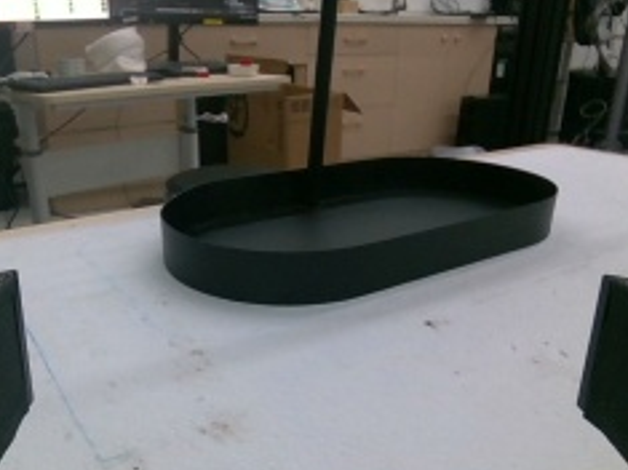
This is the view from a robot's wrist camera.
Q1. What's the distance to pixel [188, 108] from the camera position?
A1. About 2.03 m.

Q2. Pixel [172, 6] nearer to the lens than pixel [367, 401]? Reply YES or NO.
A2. NO.

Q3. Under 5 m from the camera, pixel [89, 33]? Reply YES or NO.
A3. YES.

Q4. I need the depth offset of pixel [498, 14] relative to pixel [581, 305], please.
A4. 3.28 m farther.

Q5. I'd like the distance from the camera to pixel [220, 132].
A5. I'd estimate 2.73 m.

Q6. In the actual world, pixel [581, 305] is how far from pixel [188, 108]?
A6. ~1.88 m

